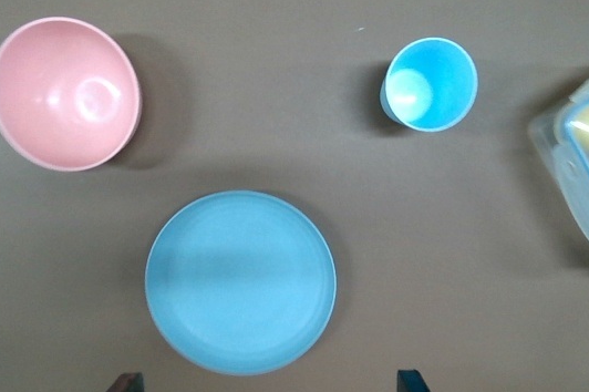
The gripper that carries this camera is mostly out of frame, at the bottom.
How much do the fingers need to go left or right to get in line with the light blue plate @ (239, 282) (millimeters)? About 53 mm left.
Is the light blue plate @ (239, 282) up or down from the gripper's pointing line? It's down in the gripper's frame.
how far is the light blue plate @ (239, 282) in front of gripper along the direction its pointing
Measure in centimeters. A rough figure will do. 31 cm from the fingertips.
